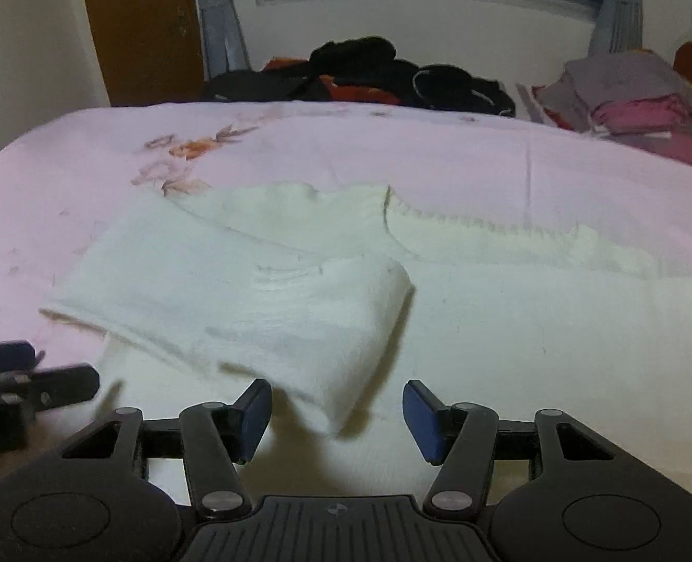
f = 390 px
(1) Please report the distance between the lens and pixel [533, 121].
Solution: It's roughly 113.2 cm from the lens.
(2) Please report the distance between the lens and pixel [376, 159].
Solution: It's roughly 33.5 cm from the lens.
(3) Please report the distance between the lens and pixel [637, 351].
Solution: It's roughly 17.4 cm from the lens.
